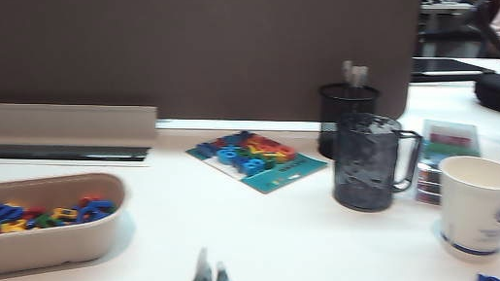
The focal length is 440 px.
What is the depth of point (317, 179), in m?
0.59
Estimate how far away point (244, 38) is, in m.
0.71
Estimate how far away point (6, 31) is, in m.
0.71
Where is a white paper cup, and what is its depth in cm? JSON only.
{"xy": [482, 188], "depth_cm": 39.9}
